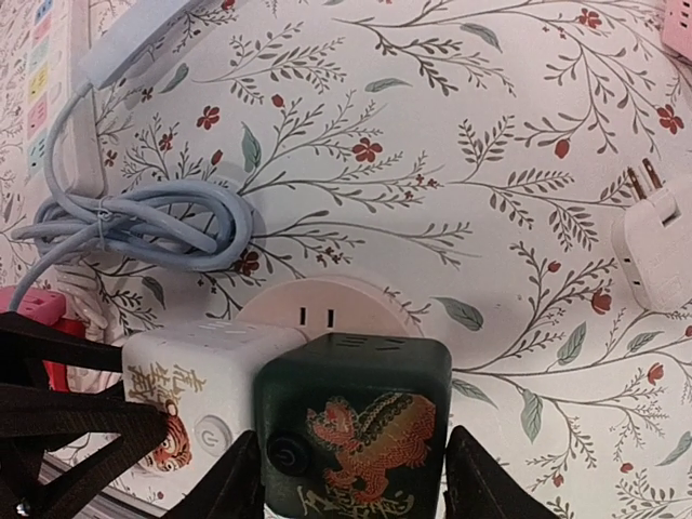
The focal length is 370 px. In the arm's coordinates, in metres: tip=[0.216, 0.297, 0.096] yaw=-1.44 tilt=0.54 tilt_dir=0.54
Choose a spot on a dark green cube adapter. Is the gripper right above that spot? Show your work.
Dark green cube adapter: at (351, 408)
Going straight down, the gripper lands at: (351, 447)
Offset right in the picture ≈ 0.001 m
Offset up in the picture ≈ 0.013 m
Picture right, in the arm's axes = (cos(yaw), sin(yaw)) = (cos(-1.44), sin(-1.44)) = (0.130, -0.991)
Picture up, in the arm's axes = (-sin(yaw), cos(yaw)) = (0.991, 0.130)
Move = offset right · picture right + offset up · picture up = 0.001 · (0.130, -0.991) + 0.013 · (0.991, 0.130) = (0.013, 0.001) m
Goal = tip + move = (0.216, 0.297) + (0.013, 0.001) = (0.229, 0.298) m
Length of the move = √(0.013² + 0.001²) = 0.013 m
Lined up (within 0.02 m)? 0.013 < 0.02, so yes
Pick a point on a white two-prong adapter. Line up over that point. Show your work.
White two-prong adapter: at (652, 233)
Going straight down, the gripper lands at: (351, 447)
Offset right in the picture ≈ 0.132 m
Offset up in the picture ≈ 0.062 m
Picture right, in the arm's axes = (cos(yaw), sin(yaw)) = (cos(-1.44), sin(-1.44)) = (0.130, -0.991)
Picture up, in the arm's axes = (-sin(yaw), cos(yaw)) = (0.991, 0.130)
Move = offset right · picture right + offset up · picture up = 0.132 · (0.130, -0.991) + 0.062 · (0.991, 0.130) = (0.079, -0.123) m
Goal = tip + move = (0.216, 0.297) + (0.079, -0.123) = (0.295, 0.174) m
Length of the move = √(0.079² + (-0.123)²) = 0.146 m
Already lined up (within 0.02 m)? 0.146 ≥ 0.02, so no
